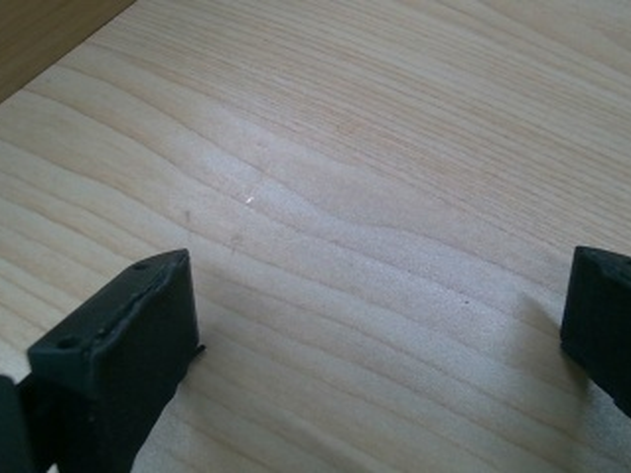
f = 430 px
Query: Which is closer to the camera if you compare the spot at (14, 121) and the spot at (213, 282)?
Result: spot at (213, 282)
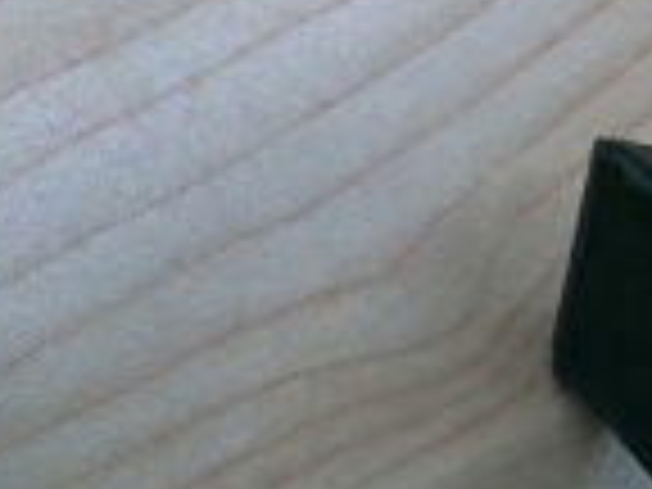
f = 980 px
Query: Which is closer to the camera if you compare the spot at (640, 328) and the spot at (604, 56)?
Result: spot at (640, 328)
